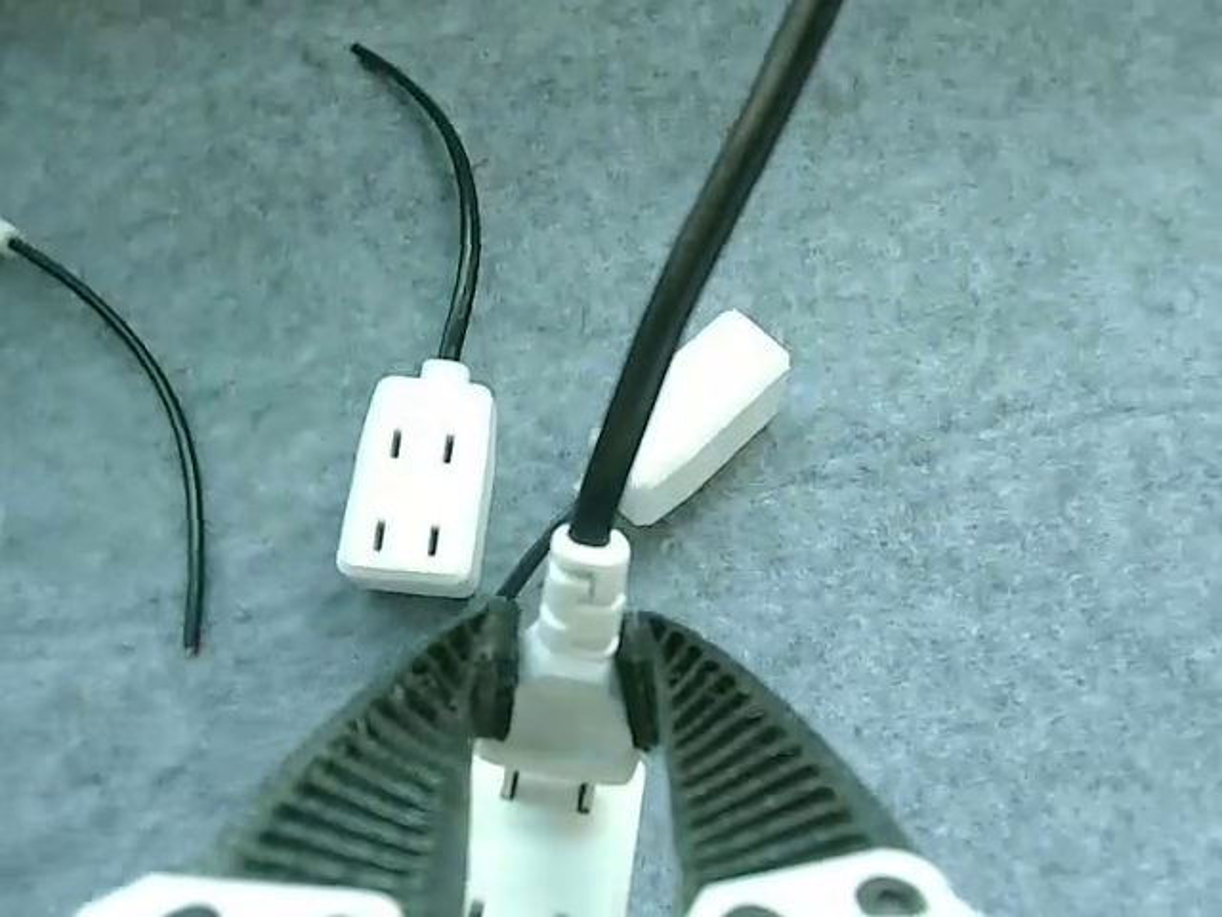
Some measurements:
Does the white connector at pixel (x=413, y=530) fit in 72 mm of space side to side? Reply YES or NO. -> YES.
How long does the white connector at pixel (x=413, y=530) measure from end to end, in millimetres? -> 57 mm.
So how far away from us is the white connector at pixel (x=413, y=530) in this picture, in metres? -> 0.193 m.
